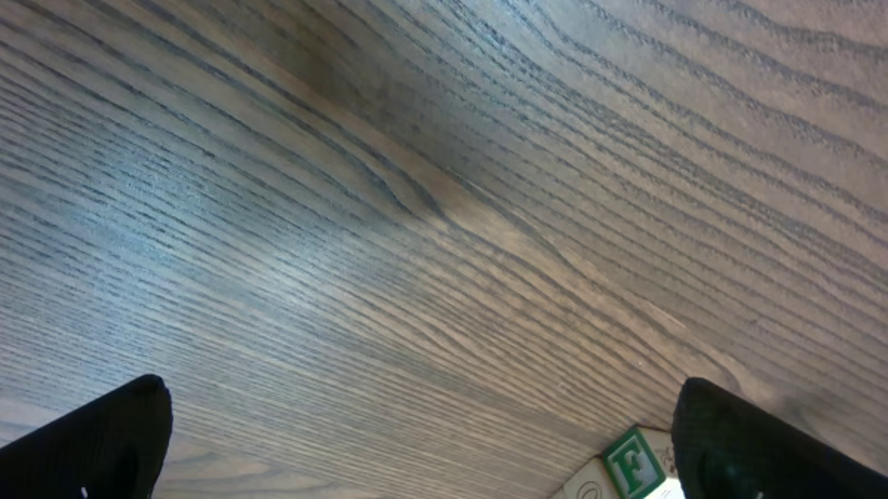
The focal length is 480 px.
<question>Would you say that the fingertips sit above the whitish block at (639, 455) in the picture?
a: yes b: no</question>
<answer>a: yes</answer>
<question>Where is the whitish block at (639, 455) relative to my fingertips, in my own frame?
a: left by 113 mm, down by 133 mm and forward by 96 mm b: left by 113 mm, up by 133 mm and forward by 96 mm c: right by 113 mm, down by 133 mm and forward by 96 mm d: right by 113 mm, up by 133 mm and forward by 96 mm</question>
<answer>c: right by 113 mm, down by 133 mm and forward by 96 mm</answer>
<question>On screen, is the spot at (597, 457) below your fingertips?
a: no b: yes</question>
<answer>b: yes</answer>
